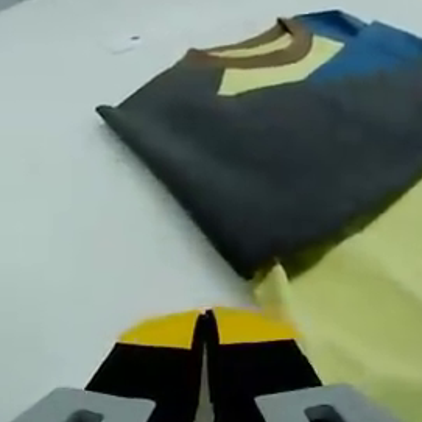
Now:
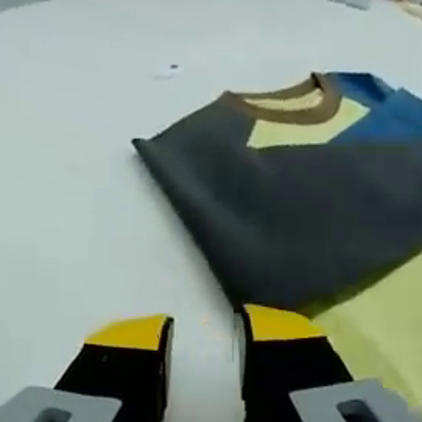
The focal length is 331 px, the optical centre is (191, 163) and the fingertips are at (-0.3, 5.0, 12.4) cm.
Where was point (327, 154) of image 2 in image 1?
[307, 91]
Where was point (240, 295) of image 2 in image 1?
[230, 246]
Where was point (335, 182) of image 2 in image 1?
[320, 118]
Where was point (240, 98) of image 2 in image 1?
[206, 53]
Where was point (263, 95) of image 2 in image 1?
[230, 47]
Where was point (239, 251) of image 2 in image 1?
[226, 201]
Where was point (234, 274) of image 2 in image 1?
[222, 225]
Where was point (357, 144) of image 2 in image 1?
[337, 77]
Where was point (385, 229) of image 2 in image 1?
[382, 157]
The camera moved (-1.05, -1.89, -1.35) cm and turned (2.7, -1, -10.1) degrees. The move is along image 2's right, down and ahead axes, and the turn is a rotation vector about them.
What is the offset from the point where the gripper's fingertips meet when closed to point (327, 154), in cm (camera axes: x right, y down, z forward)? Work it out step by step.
In image 1: (307, 91)
Lens distortion: too large to triangulate
Depth ≈ 24.6 cm
Right of the camera ≈ 10.8 cm
Down from the camera ≈ -0.7 cm
From the fingertips = (right, down, depth) - fingertips = (10.8, -0.7, 24.6) - (-0.3, 5.0, 12.4) = (11.1, -5.7, 12.2) cm
Between the fingers? no
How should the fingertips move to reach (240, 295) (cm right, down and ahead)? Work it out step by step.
In image 1: (230, 246)
Lens distortion: too large to triangulate
Depth ≈ 15.1 cm
Right of the camera ≈ 2.4 cm
Down from the camera ≈ 6.4 cm
From the fingertips = (right, down, depth) - fingertips = (2.4, 6.4, 15.1) - (-0.3, 5.0, 12.4) = (2.7, 1.4, 2.7) cm
Between the fingers? no
